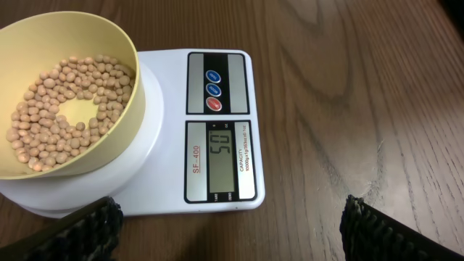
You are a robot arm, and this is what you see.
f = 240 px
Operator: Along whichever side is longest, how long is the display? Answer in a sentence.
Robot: The real-world length of the display comes to approximately 2.0 inches.
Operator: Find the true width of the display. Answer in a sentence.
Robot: The display measures 0.7 inches across.
